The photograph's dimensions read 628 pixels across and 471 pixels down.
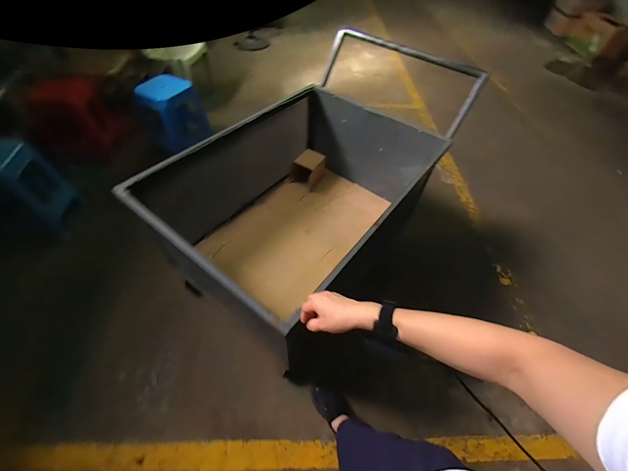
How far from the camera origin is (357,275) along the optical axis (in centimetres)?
149.1

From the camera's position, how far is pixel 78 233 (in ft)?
5.508

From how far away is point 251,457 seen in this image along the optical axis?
103.7cm

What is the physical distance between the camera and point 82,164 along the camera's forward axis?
5.641ft

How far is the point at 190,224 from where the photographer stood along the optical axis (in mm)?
1286

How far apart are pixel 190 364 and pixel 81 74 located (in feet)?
6.452

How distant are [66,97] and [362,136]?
1.856 metres

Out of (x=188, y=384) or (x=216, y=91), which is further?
(x=216, y=91)

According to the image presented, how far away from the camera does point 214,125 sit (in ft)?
7.976

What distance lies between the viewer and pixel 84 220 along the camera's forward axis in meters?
1.689

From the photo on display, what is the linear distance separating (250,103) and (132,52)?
0.873 meters

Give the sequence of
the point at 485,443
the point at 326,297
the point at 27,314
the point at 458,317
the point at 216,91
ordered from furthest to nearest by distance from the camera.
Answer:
the point at 216,91 → the point at 27,314 → the point at 485,443 → the point at 326,297 → the point at 458,317

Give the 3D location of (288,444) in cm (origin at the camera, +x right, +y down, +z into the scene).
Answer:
(-9.4, 78.4, 106.3)

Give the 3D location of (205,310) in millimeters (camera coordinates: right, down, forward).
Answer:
(-492, 340, 1282)

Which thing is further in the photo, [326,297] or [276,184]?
[276,184]

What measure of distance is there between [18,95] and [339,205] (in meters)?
1.961

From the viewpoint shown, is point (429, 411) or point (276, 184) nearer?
point (429, 411)

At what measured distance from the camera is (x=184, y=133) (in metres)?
1.904

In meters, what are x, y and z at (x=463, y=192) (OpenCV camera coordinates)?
(1.028, -0.295, 1.949)

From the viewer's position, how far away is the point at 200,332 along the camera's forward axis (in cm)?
125.9

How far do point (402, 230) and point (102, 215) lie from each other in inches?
70.26

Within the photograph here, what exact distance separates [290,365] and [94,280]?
52.85 inches

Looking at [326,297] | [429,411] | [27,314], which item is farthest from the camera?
[27,314]
